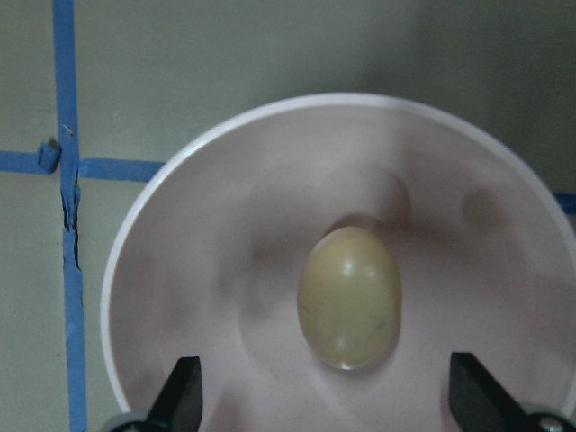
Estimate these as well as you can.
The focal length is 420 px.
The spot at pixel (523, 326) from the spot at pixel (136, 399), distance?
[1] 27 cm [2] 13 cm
2
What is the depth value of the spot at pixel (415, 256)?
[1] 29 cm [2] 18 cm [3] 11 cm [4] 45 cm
2
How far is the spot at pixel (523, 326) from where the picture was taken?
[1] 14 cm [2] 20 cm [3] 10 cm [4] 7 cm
1
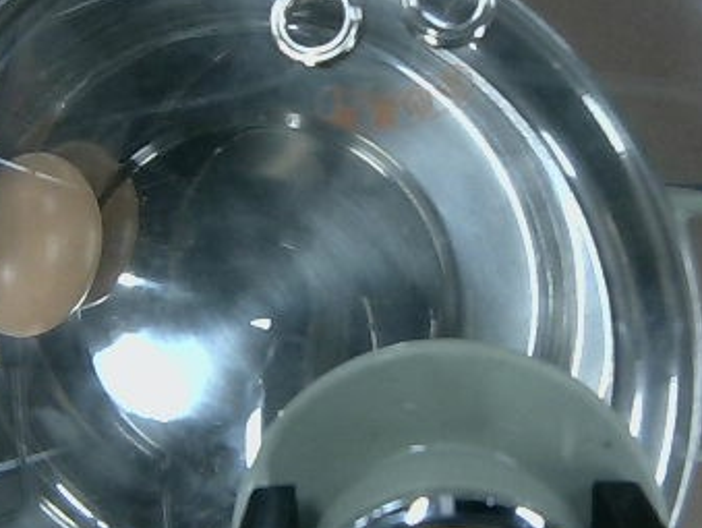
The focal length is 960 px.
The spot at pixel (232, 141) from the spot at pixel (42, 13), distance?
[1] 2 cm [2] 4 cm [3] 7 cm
3
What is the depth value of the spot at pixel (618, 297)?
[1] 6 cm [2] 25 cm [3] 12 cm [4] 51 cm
2
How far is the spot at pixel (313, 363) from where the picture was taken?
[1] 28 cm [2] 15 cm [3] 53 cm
1
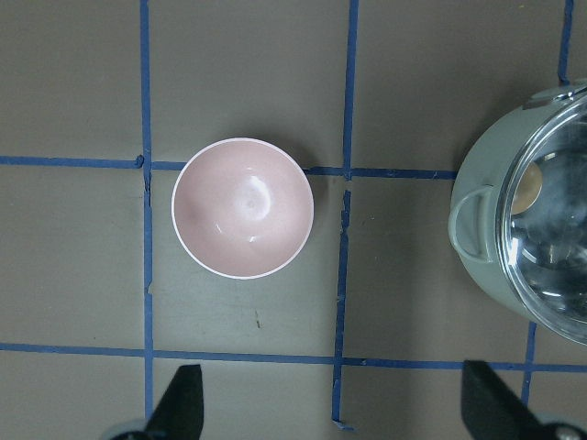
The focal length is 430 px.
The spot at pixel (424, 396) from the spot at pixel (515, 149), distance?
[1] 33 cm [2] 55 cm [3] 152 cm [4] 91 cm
1
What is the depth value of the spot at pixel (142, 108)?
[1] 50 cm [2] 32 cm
1
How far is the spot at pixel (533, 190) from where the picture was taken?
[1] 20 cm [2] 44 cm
2
